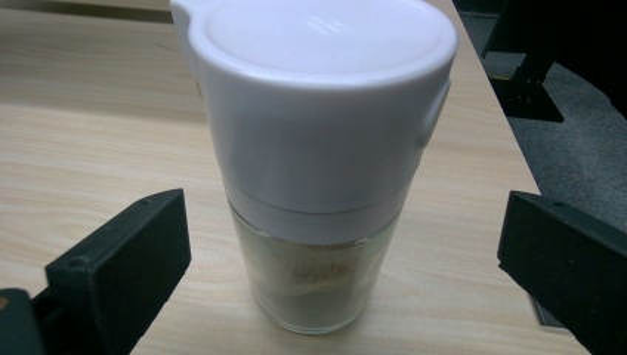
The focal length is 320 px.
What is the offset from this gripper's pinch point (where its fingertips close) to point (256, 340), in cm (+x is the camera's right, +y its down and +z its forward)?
(-3.5, 6.8, 3.8)

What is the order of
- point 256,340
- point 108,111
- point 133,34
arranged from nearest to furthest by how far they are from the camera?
point 256,340
point 108,111
point 133,34

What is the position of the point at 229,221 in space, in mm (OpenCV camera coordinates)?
(-51, 26, 198)

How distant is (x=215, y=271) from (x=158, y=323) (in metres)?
0.04

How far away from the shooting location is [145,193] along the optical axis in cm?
20.9

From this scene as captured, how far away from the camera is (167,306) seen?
157 millimetres

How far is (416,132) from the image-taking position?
0.248ft

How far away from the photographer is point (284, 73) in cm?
6.1

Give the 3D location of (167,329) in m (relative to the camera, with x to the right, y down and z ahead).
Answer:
(-0.069, 0.072, 0.151)

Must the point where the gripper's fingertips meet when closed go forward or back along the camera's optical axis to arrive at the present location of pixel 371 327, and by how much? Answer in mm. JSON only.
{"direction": "forward", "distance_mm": 44}

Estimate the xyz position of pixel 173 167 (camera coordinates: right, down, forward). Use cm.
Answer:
(-9.8, -0.7, 22.6)

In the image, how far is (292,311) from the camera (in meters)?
0.13

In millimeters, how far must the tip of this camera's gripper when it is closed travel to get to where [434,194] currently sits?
130

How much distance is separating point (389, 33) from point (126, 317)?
0.08 metres

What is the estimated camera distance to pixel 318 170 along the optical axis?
0.07 metres

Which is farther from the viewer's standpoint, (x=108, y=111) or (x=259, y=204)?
(x=108, y=111)

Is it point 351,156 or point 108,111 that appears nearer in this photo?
point 351,156

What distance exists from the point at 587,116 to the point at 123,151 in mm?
1865

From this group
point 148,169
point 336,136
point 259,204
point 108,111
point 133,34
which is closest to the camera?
point 336,136

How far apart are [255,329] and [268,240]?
0.256 ft

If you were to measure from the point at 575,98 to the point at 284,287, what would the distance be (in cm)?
197.5

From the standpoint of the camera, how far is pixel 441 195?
219 millimetres

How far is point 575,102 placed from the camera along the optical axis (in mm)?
1521

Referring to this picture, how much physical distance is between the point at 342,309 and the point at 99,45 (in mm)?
380

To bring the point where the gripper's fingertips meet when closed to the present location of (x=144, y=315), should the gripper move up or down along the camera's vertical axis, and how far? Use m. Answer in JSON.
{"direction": "down", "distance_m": 0.021}

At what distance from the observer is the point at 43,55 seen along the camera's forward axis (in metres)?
0.32
